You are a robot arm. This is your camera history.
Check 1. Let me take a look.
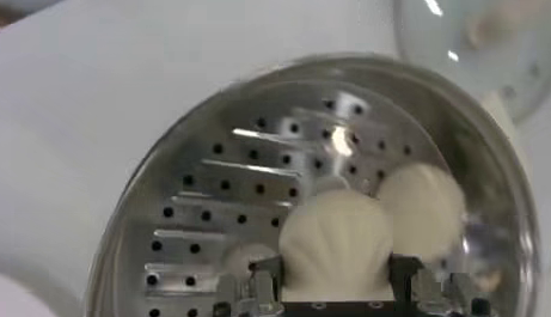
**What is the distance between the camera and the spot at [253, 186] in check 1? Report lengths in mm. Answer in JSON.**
{"answer_mm": 281}

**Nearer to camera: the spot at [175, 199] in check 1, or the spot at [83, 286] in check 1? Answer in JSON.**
{"answer": "spot at [175, 199] in check 1"}

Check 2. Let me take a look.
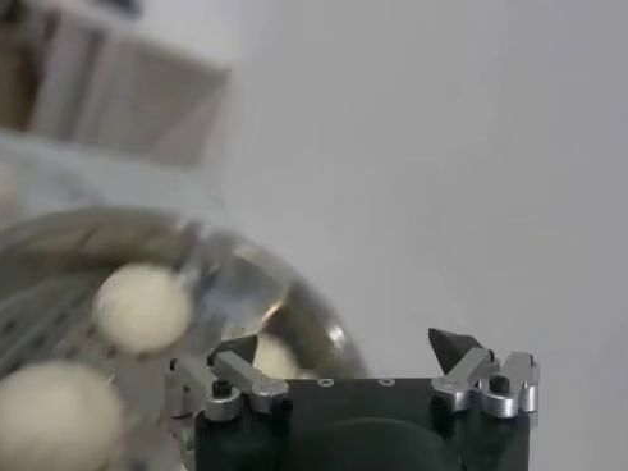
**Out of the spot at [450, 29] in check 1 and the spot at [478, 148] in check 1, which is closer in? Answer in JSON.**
{"answer": "spot at [478, 148] in check 1"}

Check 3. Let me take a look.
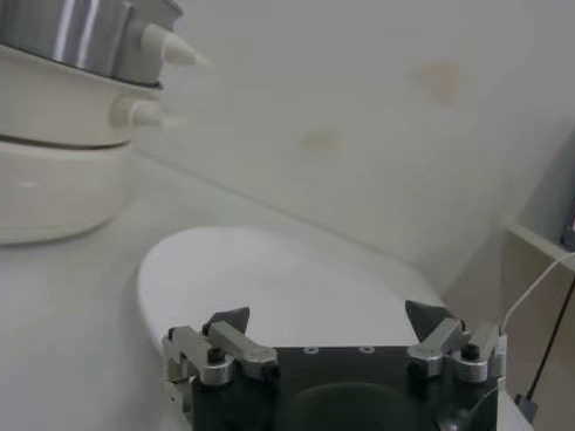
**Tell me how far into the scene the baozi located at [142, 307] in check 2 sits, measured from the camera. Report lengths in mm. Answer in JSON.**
{"answer_mm": 342}

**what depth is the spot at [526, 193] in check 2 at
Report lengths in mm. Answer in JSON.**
{"answer_mm": 442}

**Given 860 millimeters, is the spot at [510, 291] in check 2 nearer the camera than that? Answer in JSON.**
{"answer": true}

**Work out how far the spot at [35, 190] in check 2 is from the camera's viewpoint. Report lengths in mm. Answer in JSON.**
{"answer_mm": 626}

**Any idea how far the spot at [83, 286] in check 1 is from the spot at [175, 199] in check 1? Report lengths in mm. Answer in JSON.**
{"answer_mm": 198}

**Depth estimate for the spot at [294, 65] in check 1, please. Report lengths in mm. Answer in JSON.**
{"answer_mm": 208}

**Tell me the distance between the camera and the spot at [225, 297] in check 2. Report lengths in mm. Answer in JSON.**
{"answer_mm": 414}

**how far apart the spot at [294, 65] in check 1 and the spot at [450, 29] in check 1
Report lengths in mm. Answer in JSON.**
{"answer_mm": 367}

